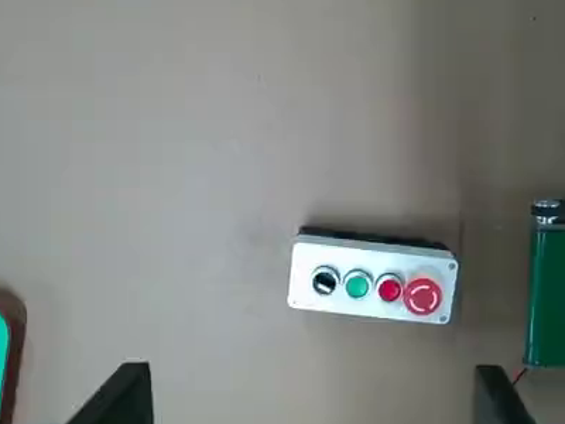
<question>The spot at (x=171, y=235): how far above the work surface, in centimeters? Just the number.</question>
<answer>0.0</answer>
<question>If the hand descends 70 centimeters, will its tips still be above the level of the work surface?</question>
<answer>nope</answer>
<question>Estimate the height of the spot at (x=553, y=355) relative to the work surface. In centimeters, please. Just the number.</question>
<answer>6.4</answer>
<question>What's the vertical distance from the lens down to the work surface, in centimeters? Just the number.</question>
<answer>60.3</answer>
